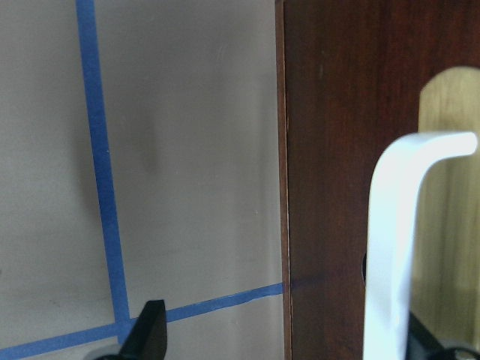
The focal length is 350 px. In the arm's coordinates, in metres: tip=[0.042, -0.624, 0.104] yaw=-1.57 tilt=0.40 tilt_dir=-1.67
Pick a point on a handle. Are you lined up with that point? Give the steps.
Handle: at (402, 166)
Where the gripper would land: (203, 239)
Gap right in the picture ≈ 0.030 m
Gap up in the picture ≈ 0.067 m
Picture right, in the arm's axes = (cos(yaw), sin(yaw)) = (cos(-1.57), sin(-1.57)) = (0.001, -1.000)
Picture up, in the arm's axes = (-sin(yaw), cos(yaw)) = (1.000, 0.001)
Move = gap right · picture right + gap up · picture up = 0.030 · (0.001, -1.000) + 0.067 · (1.000, 0.001) = (0.067, -0.030) m
Target = tip + move = (0.042, -0.624) + (0.067, -0.030) = (0.109, -0.654) m
Distance to move = √(0.067² + (-0.030)²) = 0.073 m
Lined up (within 0.02 m)? 0.073 ≥ 0.02, so no
